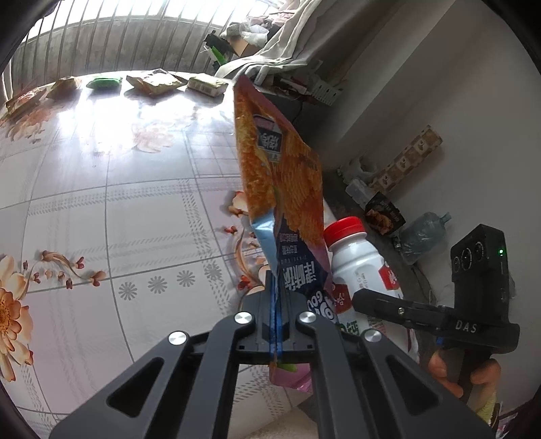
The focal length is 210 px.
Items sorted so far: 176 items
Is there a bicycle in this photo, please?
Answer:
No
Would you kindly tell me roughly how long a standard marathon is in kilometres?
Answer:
About 42 kilometres
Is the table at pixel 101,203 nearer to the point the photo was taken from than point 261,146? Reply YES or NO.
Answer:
NO
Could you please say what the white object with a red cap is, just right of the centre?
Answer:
A bottle
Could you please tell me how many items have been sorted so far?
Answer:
176 items
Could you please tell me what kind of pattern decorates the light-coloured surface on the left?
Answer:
A floral pattern
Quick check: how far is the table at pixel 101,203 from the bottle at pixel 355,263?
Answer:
0.236m
